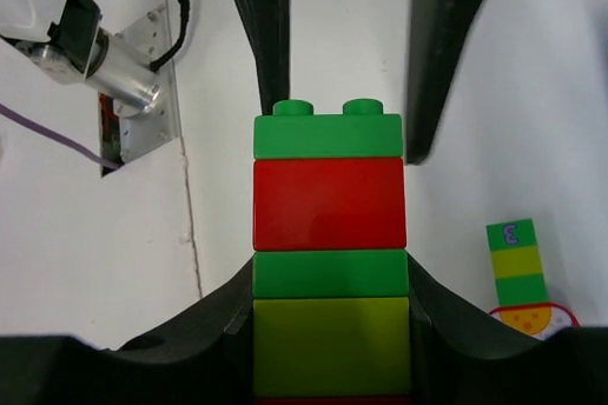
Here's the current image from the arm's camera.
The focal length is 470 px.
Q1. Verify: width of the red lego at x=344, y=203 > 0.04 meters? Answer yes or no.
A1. No

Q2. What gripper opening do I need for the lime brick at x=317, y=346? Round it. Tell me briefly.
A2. roughly 0.02 meters

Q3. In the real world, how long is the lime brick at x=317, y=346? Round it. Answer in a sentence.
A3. I'd say 0.03 meters.

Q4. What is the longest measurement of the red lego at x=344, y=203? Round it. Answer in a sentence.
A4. My estimate is 0.03 meters.

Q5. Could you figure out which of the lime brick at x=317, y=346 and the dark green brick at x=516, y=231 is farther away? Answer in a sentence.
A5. The farther one is the dark green brick.

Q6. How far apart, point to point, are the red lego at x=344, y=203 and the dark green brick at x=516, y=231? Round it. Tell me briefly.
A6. roughly 0.26 meters

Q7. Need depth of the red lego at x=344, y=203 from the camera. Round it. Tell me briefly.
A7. 0.09 meters, roughly.

